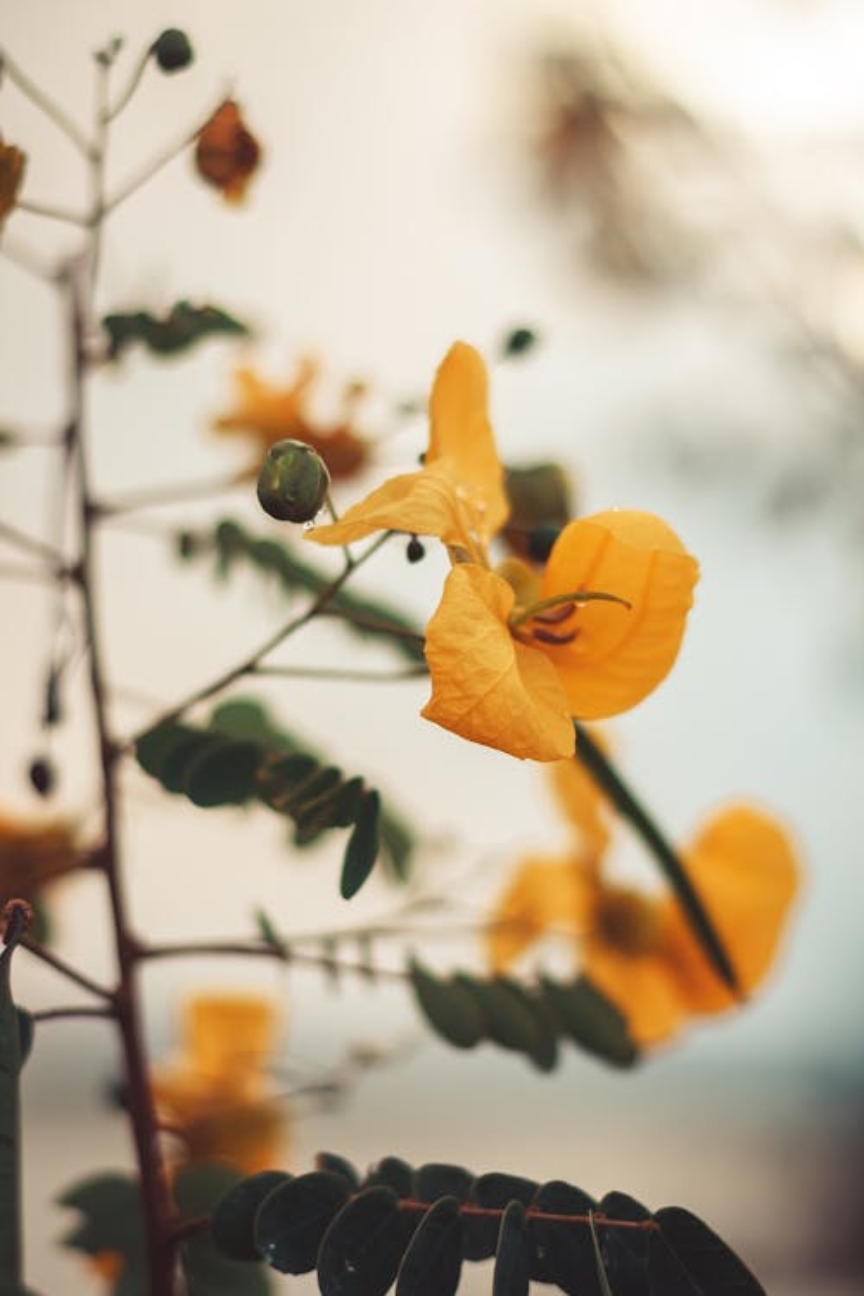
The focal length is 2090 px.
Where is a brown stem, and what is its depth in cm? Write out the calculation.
Position in the image: (266, 954)
Edge pixels: (142, 947), (405, 975)
Apparent span = sqrt((405 - 142)^2 + (975 - 947)^2) = 264 px
Real span: about 3.4 cm
Distance = focal length * real span / apparent span = 2090 * 3.4 / 264 = 26.9 cm
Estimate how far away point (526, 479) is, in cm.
30.0
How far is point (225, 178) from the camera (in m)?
0.27
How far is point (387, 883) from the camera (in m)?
0.34
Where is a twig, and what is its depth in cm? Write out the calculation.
Position in the image: (266, 645)
Edge pixels: (132, 738), (387, 538)
Apparent span = sqrt((387 - 132)^2 + (738 - 538)^2) = 324 px
Real span: about 3.9 cm
Distance = focal length * real span / apparent span = 2090 * 3.9 / 324 = 25.2 cm
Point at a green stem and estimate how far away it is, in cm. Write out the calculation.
Position in the image: (657, 852)
Edge pixels: (574, 721), (740, 991)
Apparent span = sqrt((740 - 574)^2 + (991 - 721)^2) = 317 px
Real span: about 4.0 cm
Distance = focal length * real span / apparent span = 2090 * 4.0 / 317 = 26.4 cm
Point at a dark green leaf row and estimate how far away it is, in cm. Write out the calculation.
Position in the image: (273, 783)
Edge pixels: (156, 728), (408, 849)
Apparent span = sqrt((408 - 156)^2 + (849 - 728)^2) = 280 px
Real span: about 3.5 cm
Distance = focal length * real span / apparent span = 2090 * 3.5 / 280 = 26.1 cm
